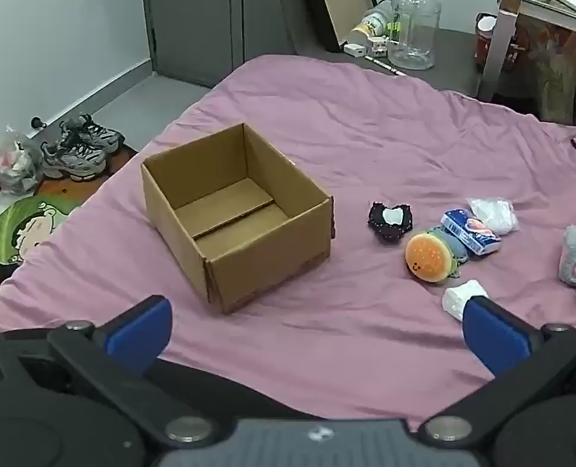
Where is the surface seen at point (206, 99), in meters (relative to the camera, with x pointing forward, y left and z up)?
(0.801, 0.156, 0.249)

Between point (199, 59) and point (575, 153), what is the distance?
4.895 feet

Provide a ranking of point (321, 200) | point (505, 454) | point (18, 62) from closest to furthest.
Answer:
point (505, 454), point (321, 200), point (18, 62)

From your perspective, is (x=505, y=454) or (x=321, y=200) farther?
(x=321, y=200)

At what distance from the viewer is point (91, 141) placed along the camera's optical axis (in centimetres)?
135.3

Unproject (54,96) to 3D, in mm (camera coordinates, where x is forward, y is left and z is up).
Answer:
(1444, 887, 489)

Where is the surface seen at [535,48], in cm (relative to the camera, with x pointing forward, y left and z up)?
(96.1, -64.6, 47.7)

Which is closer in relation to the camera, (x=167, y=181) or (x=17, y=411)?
(x=17, y=411)

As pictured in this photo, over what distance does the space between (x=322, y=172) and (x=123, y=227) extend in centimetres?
29.6

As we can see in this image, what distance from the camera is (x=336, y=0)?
3.400 ft

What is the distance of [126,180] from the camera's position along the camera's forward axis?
25.48 inches

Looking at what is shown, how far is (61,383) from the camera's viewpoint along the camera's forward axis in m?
0.082

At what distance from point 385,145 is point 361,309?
32.4cm

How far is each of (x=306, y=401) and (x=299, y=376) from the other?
2.8cm

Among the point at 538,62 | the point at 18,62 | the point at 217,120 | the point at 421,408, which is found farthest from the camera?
the point at 18,62

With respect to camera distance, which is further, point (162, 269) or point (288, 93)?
point (288, 93)

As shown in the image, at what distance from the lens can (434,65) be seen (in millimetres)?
970

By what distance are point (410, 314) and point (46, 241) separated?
0.485 meters

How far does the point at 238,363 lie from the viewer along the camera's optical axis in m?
0.438

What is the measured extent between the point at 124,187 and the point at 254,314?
0.301m

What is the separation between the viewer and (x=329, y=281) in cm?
50.9

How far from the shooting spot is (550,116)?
3.299 ft

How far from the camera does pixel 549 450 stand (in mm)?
49
